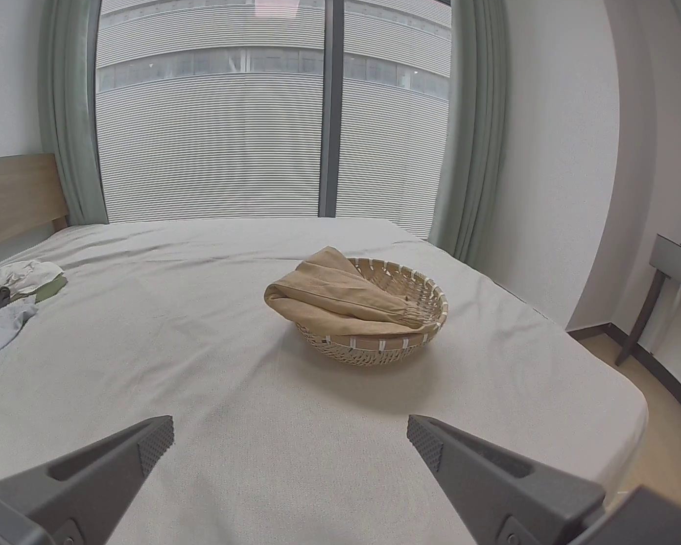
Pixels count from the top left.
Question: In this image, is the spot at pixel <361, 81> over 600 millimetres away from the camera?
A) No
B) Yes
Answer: B) Yes

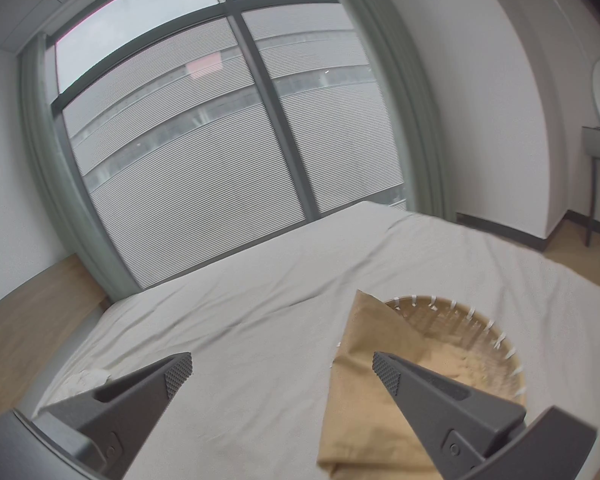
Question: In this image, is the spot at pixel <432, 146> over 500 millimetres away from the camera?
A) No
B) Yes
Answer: B) Yes

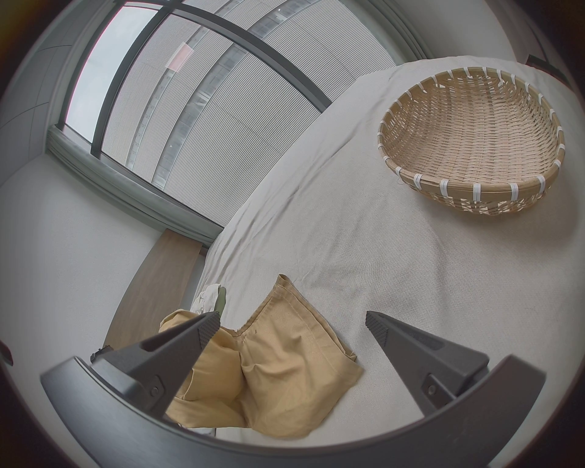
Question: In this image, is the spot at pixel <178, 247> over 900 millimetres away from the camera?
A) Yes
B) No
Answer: A) Yes

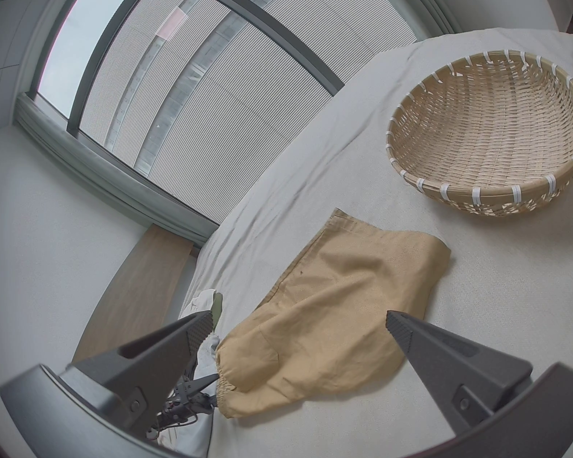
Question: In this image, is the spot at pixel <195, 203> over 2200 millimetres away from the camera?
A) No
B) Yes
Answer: A) No

